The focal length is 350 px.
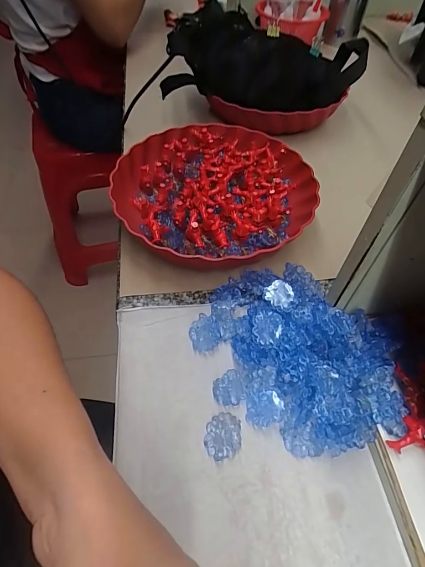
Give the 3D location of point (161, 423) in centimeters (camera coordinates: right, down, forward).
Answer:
(-4.5, 12.3, 30.2)

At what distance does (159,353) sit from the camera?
1.120ft

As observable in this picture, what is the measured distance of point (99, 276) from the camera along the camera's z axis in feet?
4.21

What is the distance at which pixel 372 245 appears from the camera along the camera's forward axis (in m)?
0.26

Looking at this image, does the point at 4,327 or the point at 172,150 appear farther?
the point at 172,150

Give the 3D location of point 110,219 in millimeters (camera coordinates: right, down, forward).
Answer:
(-409, -255, 1392)

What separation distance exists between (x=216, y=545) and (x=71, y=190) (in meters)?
1.12

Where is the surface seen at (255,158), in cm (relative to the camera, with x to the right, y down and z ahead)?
(5.6, -16.2, 45.3)

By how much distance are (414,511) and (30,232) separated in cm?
154.6

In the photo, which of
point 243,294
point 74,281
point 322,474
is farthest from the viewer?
point 74,281

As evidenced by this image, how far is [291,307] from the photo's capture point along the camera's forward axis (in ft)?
1.13

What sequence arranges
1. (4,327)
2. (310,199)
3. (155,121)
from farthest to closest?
1. (155,121)
2. (310,199)
3. (4,327)

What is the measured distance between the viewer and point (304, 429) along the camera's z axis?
297 mm

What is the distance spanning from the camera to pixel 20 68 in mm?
804

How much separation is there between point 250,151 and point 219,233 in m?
0.16

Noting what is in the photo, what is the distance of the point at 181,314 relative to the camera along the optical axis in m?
0.36

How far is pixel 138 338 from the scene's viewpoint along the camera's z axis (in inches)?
13.78

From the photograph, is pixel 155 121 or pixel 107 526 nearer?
pixel 107 526

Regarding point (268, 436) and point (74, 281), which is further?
point (74, 281)

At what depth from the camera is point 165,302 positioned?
374 millimetres

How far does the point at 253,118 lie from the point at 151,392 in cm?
42.4

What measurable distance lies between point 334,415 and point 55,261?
1296 millimetres

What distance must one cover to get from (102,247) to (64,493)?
1.13 m
